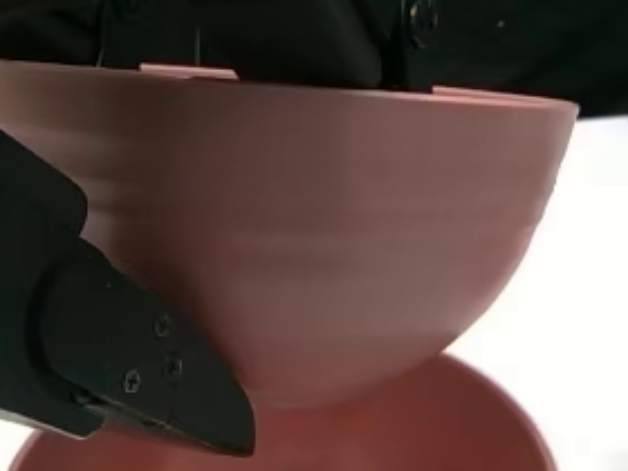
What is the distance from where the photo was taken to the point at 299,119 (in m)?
0.111

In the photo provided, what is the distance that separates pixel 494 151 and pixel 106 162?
56 millimetres

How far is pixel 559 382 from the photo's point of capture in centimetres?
32.3

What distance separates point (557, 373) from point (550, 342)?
0.067 feet

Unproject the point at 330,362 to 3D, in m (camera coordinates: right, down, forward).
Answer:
(0.003, 0.019, 0.136)

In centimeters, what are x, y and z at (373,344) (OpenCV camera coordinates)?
(0.9, 1.6, 13.7)

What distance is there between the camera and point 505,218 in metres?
0.139

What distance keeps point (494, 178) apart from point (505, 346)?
8.75 inches

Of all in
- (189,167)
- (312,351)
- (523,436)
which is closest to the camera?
(189,167)

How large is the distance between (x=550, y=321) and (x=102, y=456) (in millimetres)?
201

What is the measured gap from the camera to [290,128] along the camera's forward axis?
0.366 ft

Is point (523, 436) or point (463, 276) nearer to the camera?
point (463, 276)

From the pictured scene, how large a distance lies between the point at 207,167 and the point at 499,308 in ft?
0.900

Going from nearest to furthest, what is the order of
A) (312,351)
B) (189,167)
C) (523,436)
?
1. (189,167)
2. (312,351)
3. (523,436)

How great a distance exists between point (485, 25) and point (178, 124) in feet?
2.563

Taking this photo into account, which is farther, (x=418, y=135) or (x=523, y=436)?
(x=523, y=436)

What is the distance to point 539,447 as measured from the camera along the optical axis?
202 mm

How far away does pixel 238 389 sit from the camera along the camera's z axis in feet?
0.436

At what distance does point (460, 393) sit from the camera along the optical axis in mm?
229

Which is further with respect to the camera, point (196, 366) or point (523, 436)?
point (523, 436)

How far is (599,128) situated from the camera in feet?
1.823

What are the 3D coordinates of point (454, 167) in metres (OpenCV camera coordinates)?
(0.020, -0.010, 0.126)

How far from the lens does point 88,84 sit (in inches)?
4.33
